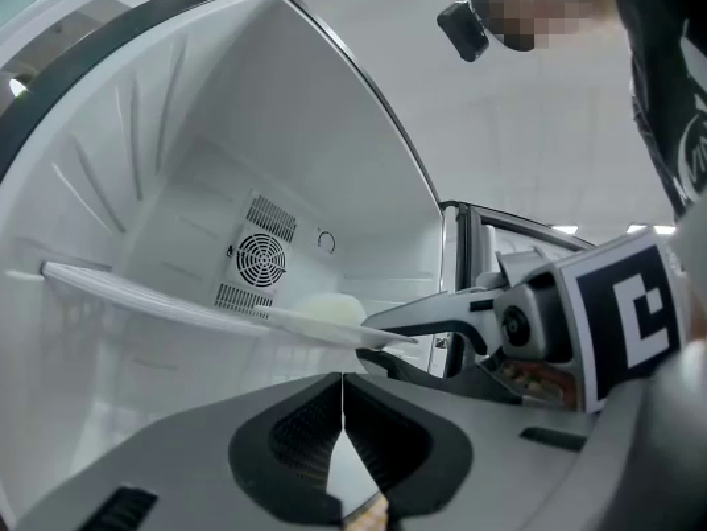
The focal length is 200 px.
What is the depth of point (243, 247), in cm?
26.9
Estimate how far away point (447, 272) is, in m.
0.290
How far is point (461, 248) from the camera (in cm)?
27.6
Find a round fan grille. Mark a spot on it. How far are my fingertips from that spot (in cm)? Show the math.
Where the fingertips would meet: pixel (349, 370), depth ~ 11.0 cm
Round fan grille: pixel (260, 256), depth ~ 28.6 cm
Ahead = object depth - fingertip depth = 28.6 - 11.0 = 17.6 cm
Right of the fingertips ~ -12.0 cm
Down from the fingertips ~ -8.5 cm
Distance = sqrt(ahead**2 + right**2 + down**2) = sqrt(17.6**2 + (-12.0)**2 + (-8.5)**2) = 22.9 cm
